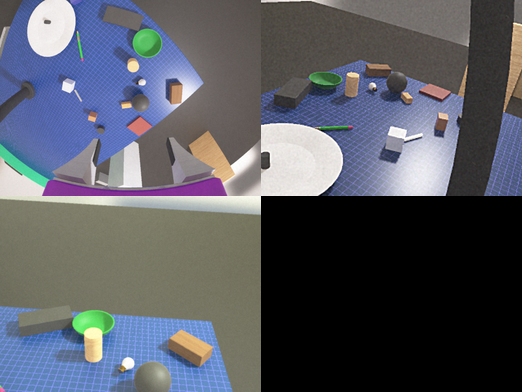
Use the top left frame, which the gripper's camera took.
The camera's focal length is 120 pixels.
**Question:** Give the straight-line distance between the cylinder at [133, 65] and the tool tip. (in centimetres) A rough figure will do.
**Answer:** 29 centimeters

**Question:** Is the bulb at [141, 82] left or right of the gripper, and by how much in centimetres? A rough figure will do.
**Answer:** 3 centimeters to the right

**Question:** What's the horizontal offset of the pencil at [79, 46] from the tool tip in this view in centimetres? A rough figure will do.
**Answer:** 18 centimeters to the left

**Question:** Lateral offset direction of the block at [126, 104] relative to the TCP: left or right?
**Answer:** left

